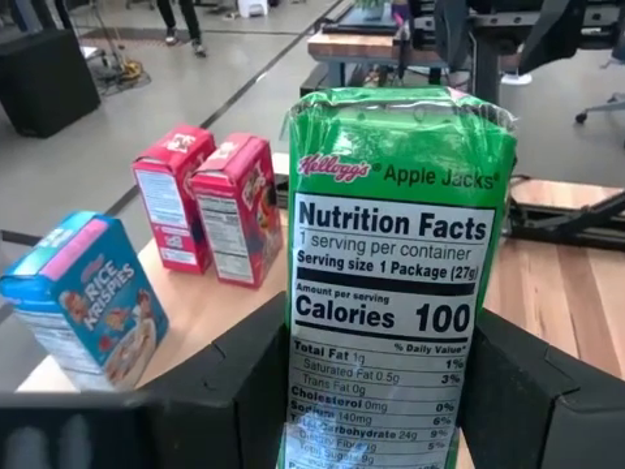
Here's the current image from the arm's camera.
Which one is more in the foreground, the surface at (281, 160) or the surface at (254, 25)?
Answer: The surface at (281, 160).
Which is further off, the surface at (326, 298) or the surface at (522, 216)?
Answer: The surface at (522, 216).
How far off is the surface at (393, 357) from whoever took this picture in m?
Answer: Approximately 0.081 m.
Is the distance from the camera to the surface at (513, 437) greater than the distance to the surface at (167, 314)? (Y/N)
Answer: N.
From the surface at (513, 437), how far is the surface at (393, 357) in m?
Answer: Approximately 0.024 m.
